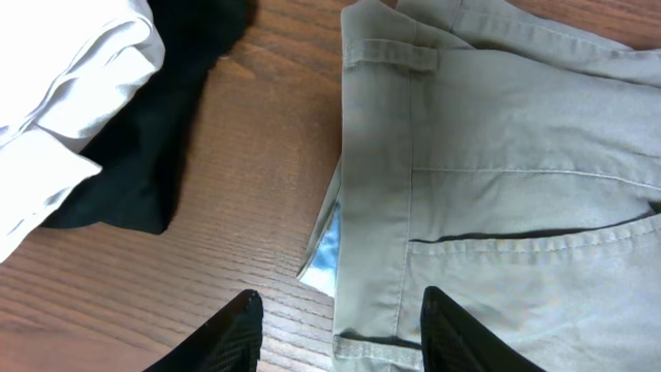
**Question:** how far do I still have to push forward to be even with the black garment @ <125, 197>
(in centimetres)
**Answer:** Roughly 8.4 cm

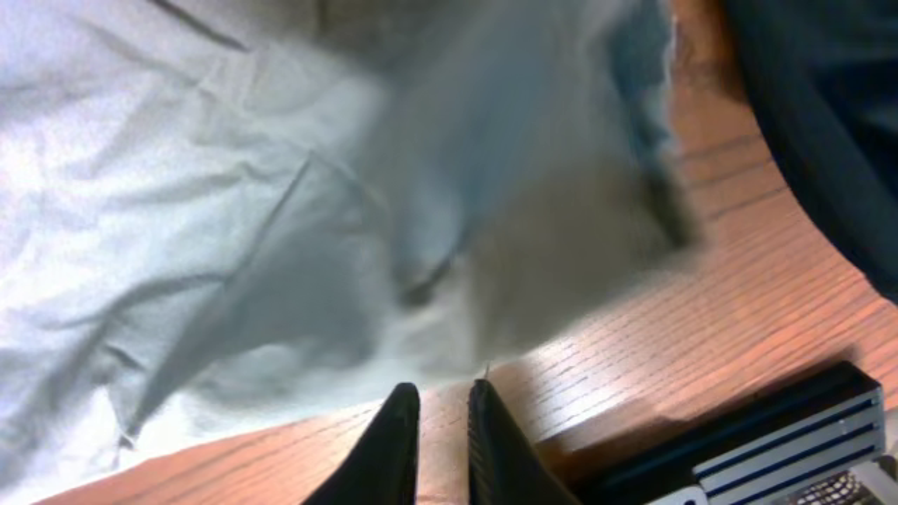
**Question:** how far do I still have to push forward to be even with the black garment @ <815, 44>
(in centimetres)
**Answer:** Roughly 10.2 cm

